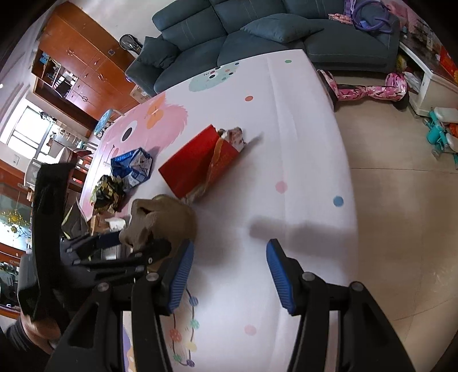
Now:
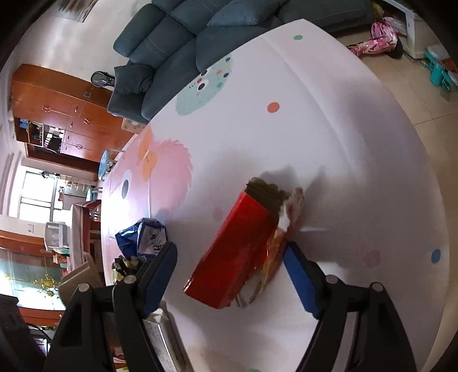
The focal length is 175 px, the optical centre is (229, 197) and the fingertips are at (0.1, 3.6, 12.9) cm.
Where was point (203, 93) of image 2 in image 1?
[211, 81]
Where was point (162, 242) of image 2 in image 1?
[146, 166]
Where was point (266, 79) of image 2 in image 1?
[253, 82]
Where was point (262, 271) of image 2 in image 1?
[206, 179]
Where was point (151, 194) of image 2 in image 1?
[149, 137]
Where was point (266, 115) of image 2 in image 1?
[243, 102]
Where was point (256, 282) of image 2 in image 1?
[201, 186]
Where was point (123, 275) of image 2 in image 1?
[107, 184]
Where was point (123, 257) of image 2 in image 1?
[111, 174]
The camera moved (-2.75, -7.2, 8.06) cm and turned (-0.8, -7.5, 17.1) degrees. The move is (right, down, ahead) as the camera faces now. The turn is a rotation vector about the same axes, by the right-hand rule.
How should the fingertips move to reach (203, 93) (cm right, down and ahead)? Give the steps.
Match in image 1: (211, 81)
Lens distortion: too large to triangulate
Depth by eye ≈ 21.4 cm
Right of the camera ≈ -3.7 cm
Down from the camera ≈ -14.6 cm
From the fingertips = (right, down, depth) - fingertips = (-3.7, -14.6, 21.4) - (0.1, 3.6, 12.9) = (-3.8, -18.2, 8.5) cm
Between the fingers? no
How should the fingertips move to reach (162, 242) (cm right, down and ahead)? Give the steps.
Match in image 1: (146, 166)
Lens distortion: too large to triangulate
Depth by eye ≈ 19.9 cm
Right of the camera ≈ -8.3 cm
Down from the camera ≈ 5.6 cm
From the fingertips = (right, down, depth) - fingertips = (-8.3, 5.6, 19.9) - (0.1, 3.6, 12.9) = (-8.4, 2.0, 7.0) cm
Between the fingers? no
